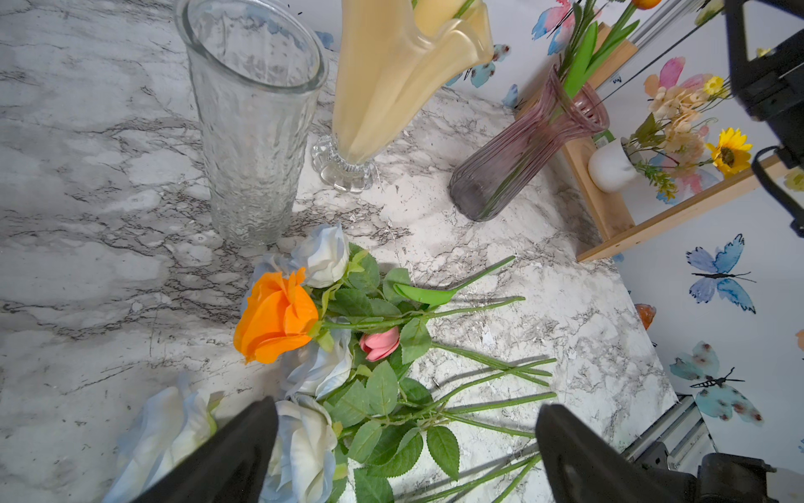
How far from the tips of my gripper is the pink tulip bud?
0.161 m
